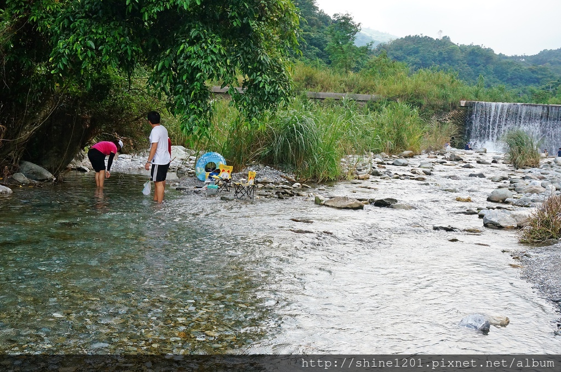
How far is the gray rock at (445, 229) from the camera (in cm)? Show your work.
Edge pixels: (432, 228), (458, 228)
Physical size ≈ 36.8 cm
Size in pixels = 458 − 432 = 26 px
Focal length ≈ 510 px
Depth = focal length × physical size / size in pixels = 510 × 36.8 / 26 = 721.8 cm
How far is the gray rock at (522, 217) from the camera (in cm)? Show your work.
Edge pixels: (510, 215), (531, 215)
Physical size ≈ 31.3 cm
Size in pixels = 531 − 510 = 21 px
Depth = focal length × physical size / size in pixels = 510 × 31.3 / 21 = 760.1 cm
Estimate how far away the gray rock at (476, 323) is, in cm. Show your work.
Edge pixels: (460, 320), (489, 327)
Physical size ≈ 21.1 cm
Size in pixels = √((489 − 460)² + (327 − 320)²) = 30 px
Depth = focal length × physical size / size in pixels = 510 × 21.1 / 30 = 358.7 cm
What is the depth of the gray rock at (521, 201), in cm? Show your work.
Edge pixels: (513, 202), (530, 202)
Physical size ≈ 32.4 cm
Size in pixels = 530 − 513 = 17 px
Depth = focal length × physical size / size in pixels = 510 × 32.4 / 17 = 972.0 cm
